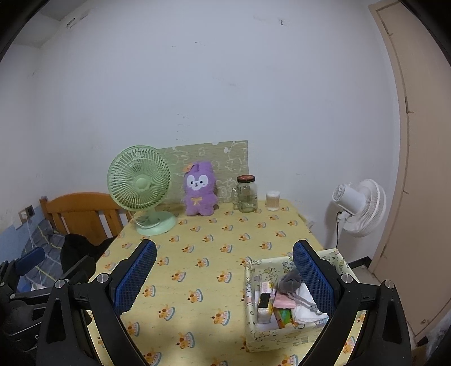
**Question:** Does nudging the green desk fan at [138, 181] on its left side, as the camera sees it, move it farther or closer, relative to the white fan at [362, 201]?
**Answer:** closer

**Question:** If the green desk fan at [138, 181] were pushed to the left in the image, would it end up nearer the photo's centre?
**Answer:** no

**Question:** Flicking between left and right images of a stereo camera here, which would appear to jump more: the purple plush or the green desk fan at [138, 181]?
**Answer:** the green desk fan

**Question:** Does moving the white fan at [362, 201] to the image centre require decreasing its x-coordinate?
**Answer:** yes

